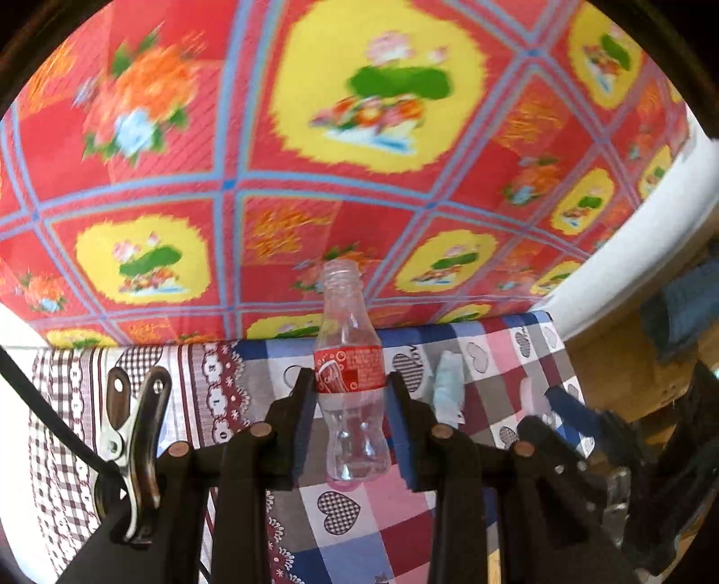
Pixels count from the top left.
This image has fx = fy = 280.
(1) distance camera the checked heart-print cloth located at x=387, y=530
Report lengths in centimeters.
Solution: 25.2 cm
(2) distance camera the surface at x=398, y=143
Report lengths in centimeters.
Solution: 14.7 cm
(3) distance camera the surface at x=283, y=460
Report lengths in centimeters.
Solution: 7.0 cm
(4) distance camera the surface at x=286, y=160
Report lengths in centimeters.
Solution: 14.1 cm
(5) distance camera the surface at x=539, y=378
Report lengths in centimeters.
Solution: 46.2 cm
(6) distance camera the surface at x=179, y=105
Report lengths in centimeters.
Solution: 8.8 cm
